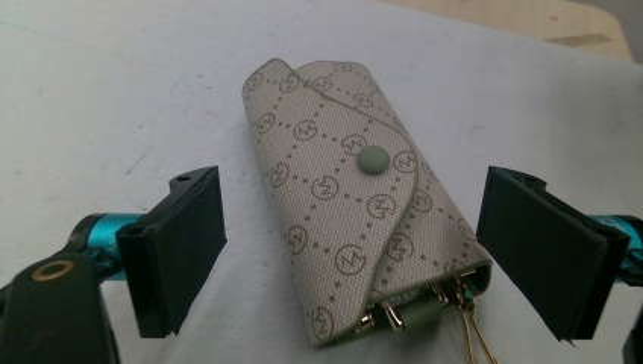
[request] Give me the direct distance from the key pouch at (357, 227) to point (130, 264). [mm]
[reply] ~56 mm
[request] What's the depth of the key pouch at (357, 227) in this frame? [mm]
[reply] ~93 mm
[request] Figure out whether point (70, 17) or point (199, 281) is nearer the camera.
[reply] point (199, 281)
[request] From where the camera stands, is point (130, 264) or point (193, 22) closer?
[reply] point (130, 264)
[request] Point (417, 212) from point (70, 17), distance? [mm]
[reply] ~232 mm
